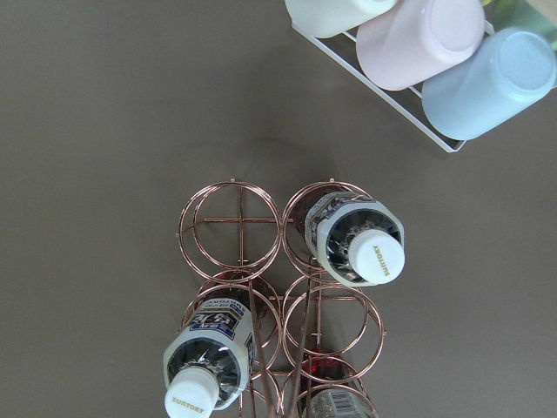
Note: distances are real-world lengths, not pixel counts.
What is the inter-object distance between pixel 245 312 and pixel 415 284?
21.9 centimetres

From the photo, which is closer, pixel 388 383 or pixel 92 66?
pixel 92 66

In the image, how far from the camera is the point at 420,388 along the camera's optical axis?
0.496m

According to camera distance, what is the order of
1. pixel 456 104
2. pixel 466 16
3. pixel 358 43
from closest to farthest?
1. pixel 466 16
2. pixel 456 104
3. pixel 358 43

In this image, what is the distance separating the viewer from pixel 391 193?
1.569 ft

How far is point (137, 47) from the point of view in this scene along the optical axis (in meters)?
0.456

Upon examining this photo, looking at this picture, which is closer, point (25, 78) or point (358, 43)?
point (358, 43)

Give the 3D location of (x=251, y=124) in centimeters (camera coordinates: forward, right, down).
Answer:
(46.7, -3.2, -10.0)

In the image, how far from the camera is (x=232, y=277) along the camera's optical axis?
46.3cm

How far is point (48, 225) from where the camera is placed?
465mm

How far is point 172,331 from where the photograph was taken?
0.480 meters

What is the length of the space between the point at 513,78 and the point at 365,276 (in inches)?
7.37

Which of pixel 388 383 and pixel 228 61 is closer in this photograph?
pixel 228 61

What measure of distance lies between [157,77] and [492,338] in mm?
504

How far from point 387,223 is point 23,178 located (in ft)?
1.336

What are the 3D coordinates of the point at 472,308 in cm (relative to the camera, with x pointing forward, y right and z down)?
(49.2, 23.5, 11.8)

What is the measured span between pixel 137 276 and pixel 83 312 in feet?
0.249

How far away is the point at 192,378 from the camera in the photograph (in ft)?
0.891

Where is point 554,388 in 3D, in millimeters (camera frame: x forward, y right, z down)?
(503, 345, 222)

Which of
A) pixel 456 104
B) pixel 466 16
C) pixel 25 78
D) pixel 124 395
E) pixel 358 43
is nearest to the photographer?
pixel 466 16

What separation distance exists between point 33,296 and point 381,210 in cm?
41.1

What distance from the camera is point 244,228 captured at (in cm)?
47.5

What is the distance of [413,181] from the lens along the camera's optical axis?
0.478 m
